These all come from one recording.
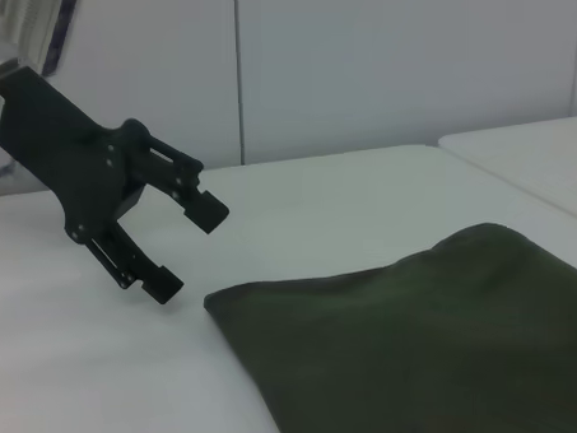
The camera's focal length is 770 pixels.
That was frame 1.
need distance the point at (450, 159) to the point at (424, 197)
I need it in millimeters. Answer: 111 mm
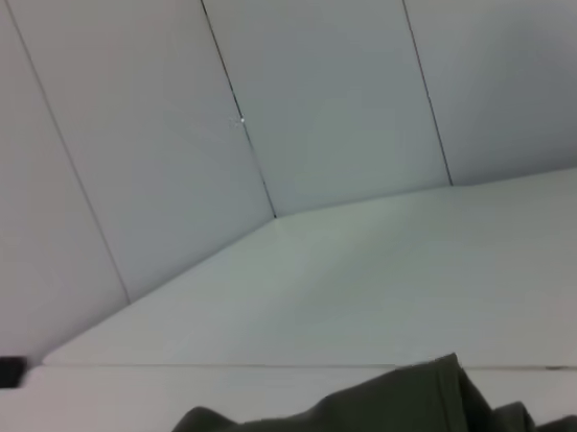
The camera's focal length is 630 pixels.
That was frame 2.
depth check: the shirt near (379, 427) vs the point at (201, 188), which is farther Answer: the point at (201, 188)
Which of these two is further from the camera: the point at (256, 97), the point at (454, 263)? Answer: the point at (256, 97)
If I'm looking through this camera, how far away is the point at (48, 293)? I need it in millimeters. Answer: 945 mm
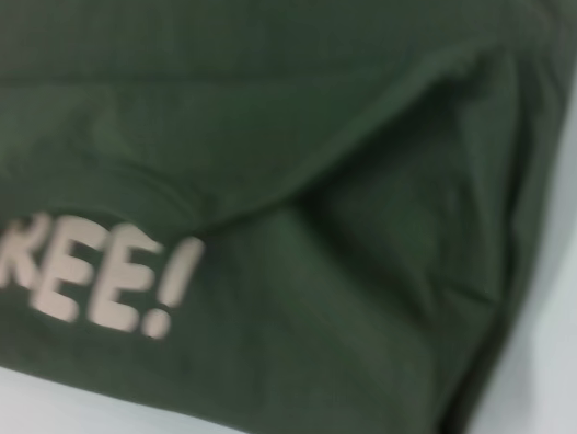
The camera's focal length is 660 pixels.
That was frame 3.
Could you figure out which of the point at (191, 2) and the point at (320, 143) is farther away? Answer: the point at (191, 2)
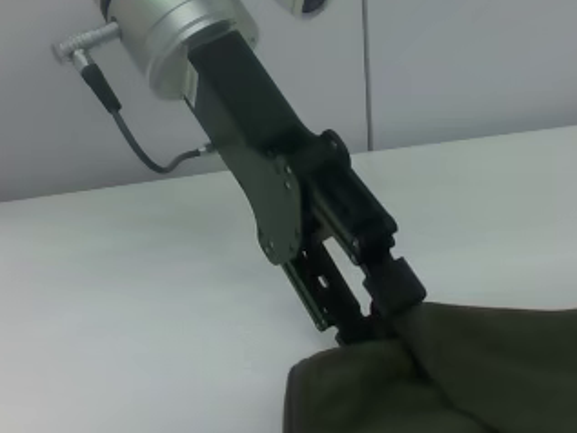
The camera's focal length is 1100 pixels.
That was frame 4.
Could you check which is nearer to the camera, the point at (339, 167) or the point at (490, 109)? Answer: the point at (339, 167)
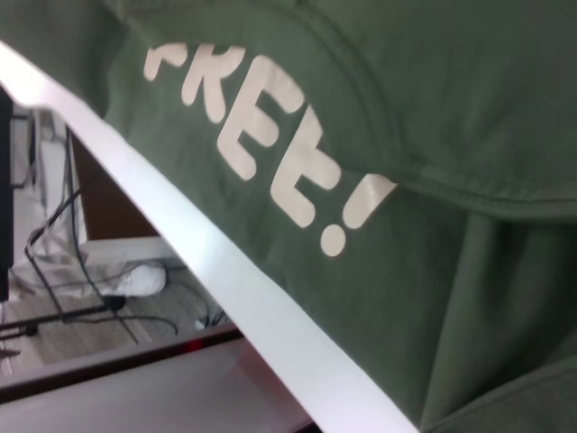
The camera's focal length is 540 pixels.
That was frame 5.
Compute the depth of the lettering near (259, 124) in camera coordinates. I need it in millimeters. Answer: 253 mm
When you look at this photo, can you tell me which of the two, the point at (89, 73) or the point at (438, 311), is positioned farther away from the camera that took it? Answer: the point at (89, 73)
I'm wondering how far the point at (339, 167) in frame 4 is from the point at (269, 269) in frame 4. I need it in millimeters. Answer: 154 mm
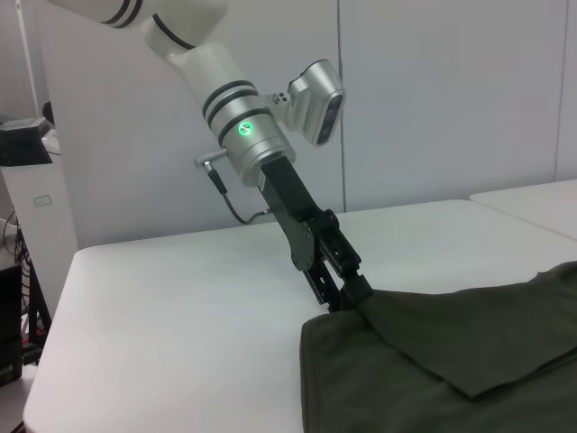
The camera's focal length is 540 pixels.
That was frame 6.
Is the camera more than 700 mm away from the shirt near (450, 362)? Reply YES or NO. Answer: NO
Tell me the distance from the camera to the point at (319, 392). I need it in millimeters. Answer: 388 mm
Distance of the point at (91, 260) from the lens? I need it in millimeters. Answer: 692 mm
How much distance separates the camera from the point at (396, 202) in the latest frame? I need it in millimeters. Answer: 895 mm
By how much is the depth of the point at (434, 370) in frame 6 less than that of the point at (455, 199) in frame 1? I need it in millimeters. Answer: 250 mm
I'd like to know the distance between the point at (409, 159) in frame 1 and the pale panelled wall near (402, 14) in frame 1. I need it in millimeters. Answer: 148 mm
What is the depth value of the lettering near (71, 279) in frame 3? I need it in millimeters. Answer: 357 mm
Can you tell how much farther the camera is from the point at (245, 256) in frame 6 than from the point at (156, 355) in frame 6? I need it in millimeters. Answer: 227 mm
